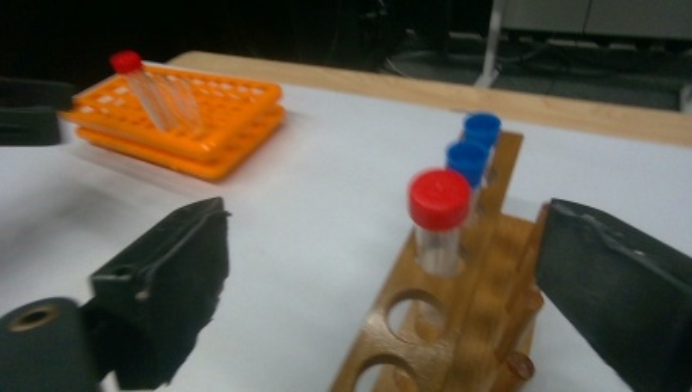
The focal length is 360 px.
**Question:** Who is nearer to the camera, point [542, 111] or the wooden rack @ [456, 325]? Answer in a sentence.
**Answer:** The closer one is the wooden rack @ [456, 325].

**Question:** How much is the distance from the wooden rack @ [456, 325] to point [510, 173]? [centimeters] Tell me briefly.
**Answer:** Somewhere around 9.4cm.

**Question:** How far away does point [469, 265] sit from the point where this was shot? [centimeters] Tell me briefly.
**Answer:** Roughly 14.9cm from the viewpoint.

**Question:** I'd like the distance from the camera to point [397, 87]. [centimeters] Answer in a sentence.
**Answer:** It's roughly 48.6cm from the lens.

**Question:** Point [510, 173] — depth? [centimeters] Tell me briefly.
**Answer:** 18.7cm or so.

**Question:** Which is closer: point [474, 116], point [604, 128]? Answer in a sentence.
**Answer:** It looks like point [474, 116] is nearer.

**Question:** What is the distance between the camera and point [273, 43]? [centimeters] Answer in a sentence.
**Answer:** It's 162.0cm away.

